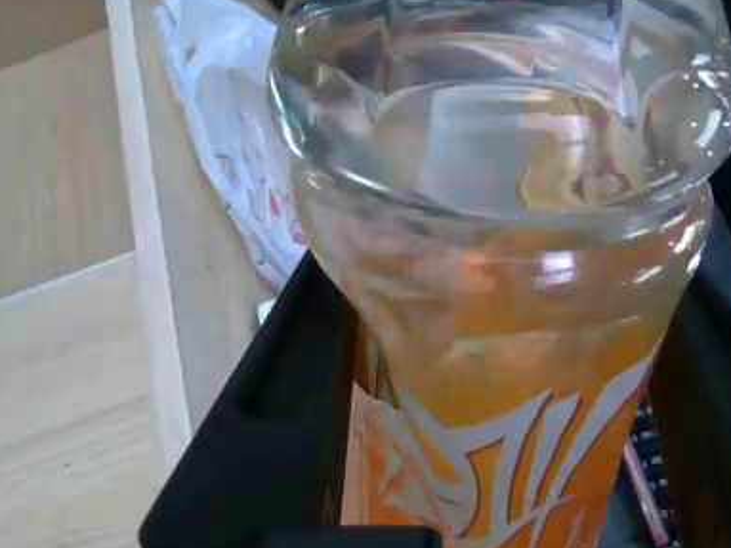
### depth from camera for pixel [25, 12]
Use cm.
113.8

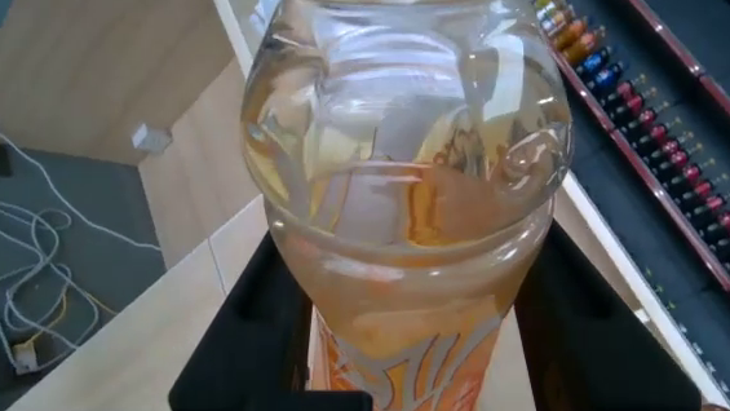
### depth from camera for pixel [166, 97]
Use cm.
128.0

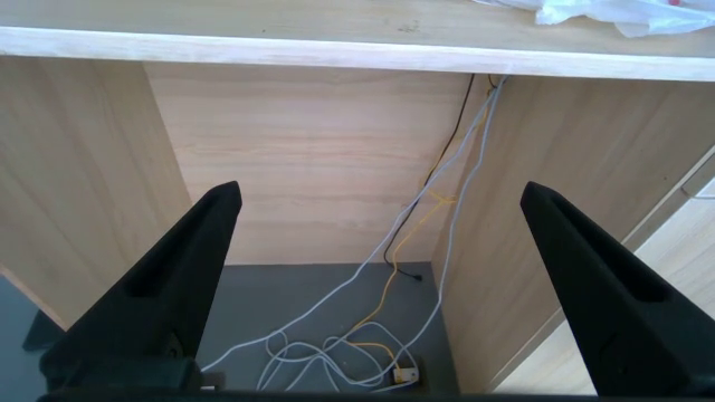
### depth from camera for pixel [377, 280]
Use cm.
123.1

